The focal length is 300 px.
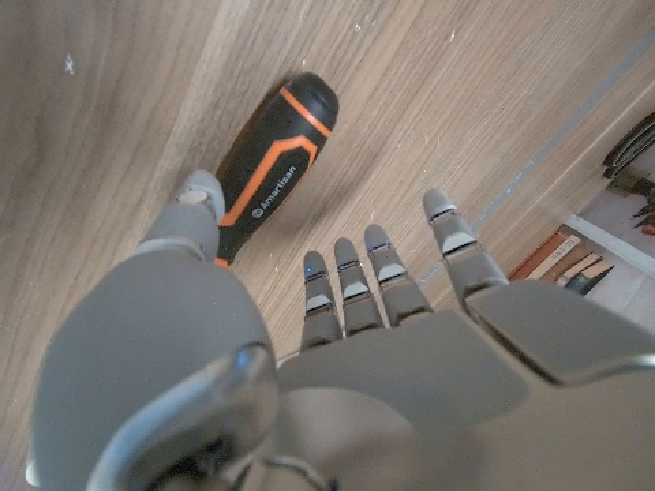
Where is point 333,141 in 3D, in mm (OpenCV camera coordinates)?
(3, -64, 206)

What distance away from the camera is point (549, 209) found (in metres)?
0.487

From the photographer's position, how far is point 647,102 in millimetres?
423

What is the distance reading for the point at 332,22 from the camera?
15.9 cm

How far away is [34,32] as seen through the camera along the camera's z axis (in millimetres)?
103

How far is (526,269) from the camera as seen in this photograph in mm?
584

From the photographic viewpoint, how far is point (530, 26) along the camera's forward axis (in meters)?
0.235

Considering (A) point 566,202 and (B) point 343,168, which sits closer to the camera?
(B) point 343,168

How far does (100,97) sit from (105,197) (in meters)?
0.047

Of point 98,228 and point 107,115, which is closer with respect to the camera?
point 107,115

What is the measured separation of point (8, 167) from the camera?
12.0 cm

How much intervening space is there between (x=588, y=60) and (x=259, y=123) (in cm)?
31.9

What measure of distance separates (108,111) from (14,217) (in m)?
0.068

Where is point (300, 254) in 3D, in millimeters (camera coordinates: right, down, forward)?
(-24, 7, 259)

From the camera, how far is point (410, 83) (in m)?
0.210

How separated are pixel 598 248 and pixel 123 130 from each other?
2.139 feet

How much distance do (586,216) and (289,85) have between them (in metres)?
0.595

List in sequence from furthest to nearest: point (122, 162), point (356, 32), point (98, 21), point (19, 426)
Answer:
point (19, 426) > point (356, 32) > point (122, 162) > point (98, 21)

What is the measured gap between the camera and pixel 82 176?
0.138m

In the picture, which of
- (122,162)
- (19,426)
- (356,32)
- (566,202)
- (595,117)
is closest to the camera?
(122,162)

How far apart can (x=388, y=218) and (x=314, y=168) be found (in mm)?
108

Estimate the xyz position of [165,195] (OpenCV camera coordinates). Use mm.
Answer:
(-93, -26, 166)
